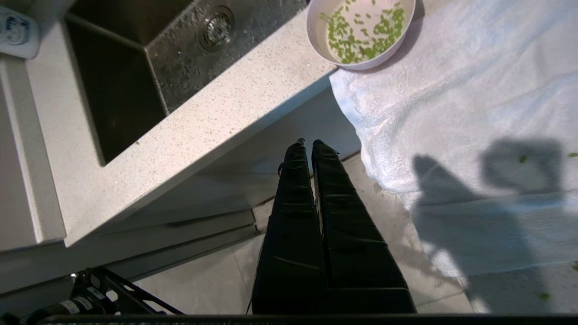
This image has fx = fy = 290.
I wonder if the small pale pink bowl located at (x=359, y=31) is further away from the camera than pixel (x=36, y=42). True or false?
false

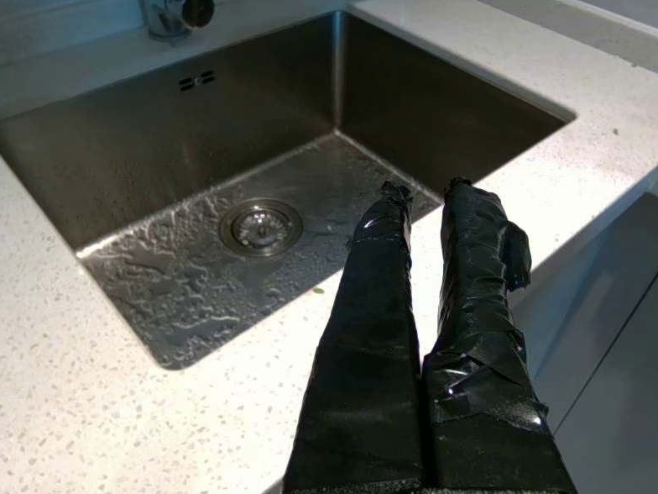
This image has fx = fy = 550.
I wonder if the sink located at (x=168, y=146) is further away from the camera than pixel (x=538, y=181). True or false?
true

